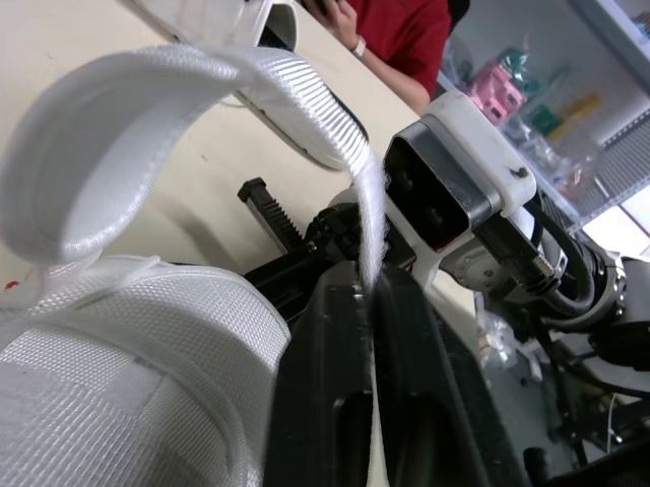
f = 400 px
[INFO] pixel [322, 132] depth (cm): 7.7
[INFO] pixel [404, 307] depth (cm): 7.2
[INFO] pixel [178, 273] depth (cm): 11.1
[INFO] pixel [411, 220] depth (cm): 15.0
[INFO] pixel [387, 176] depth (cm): 14.6
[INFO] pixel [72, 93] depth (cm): 6.4
